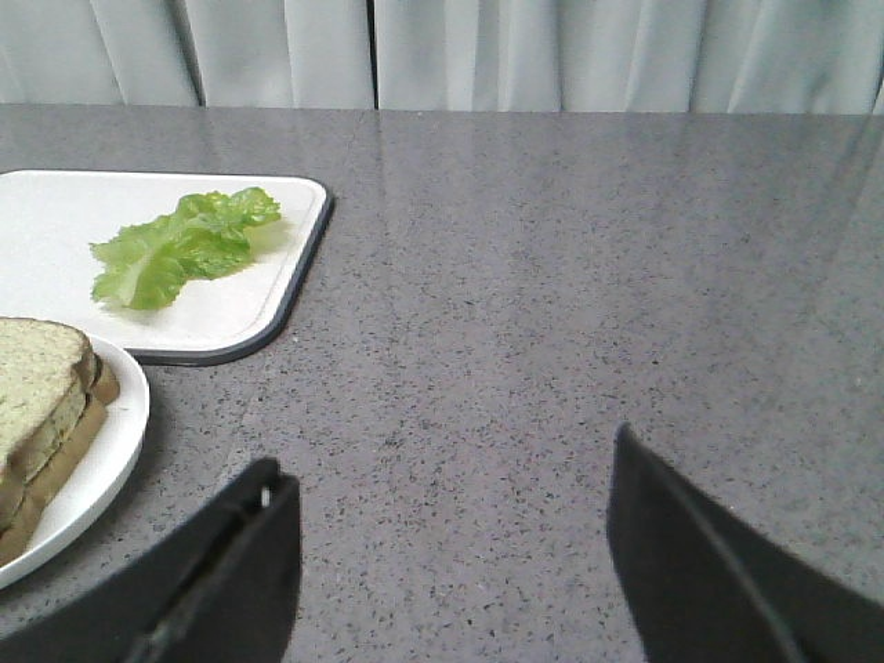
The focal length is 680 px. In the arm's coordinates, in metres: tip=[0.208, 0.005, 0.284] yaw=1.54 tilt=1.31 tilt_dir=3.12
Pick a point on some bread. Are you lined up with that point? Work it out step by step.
Bread: at (57, 386)
Where the gripper would land if it went straight down: below the picture
Gap right in the picture ~ -0.198 m
Gap up in the picture ~ 0.179 m
Picture right, in the arm's axes = (cos(yaw), sin(yaw)) = (cos(1.54), sin(1.54)) = (0.031, 1.000)
Picture up, in the arm's axes = (-sin(yaw), cos(yaw)) = (-1.000, 0.031)
Move = gap right * picture right + gap up * picture up = -0.198 * (0.031, 1.000) + 0.179 * (-1.000, 0.031) = (-0.185, -0.192) m
Target = tip + move = (0.208, 0.005) + (-0.185, -0.192) = (0.023, -0.187) m
Length of the move = sqrt((-0.185)**2 + (-0.192)**2) = 0.267 m
Lined up (within 0.02 m)? 0.267 >= 0.02, so no
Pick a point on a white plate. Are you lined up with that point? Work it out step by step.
White plate: at (105, 466)
Where the gripper would land if it went straight down: below the picture
Gap right in the picture ~ -0.177 m
Gap up in the picture ~ 0.159 m
Picture right, in the arm's axes = (cos(yaw), sin(yaw)) = (cos(1.54), sin(1.54)) = (0.031, 1.000)
Picture up, in the arm's axes = (-sin(yaw), cos(yaw)) = (-1.000, 0.031)
Move = gap right * picture right + gap up * picture up = -0.177 * (0.031, 1.000) + 0.159 * (-1.000, 0.031) = (-0.164, -0.172) m
Target = tip + move = (0.208, 0.005) + (-0.164, -0.172) = (0.044, -0.167) m
Length of the move = sqrt((-0.164)**2 + (-0.172)**2) = 0.238 m
Lined up (within 0.02 m)? 0.238 >= 0.02, so no
